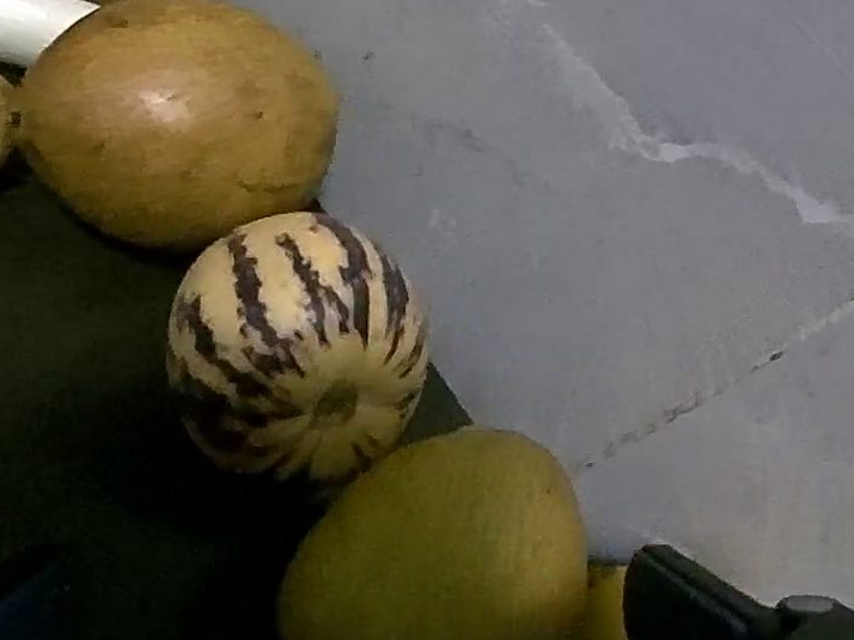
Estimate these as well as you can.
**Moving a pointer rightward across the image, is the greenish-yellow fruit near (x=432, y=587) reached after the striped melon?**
Yes.

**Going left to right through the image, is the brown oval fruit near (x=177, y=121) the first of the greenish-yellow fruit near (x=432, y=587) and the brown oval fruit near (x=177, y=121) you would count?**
Yes.

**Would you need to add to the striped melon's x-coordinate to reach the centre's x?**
Yes.

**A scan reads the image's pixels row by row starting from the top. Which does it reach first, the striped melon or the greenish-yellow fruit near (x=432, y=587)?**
The striped melon.

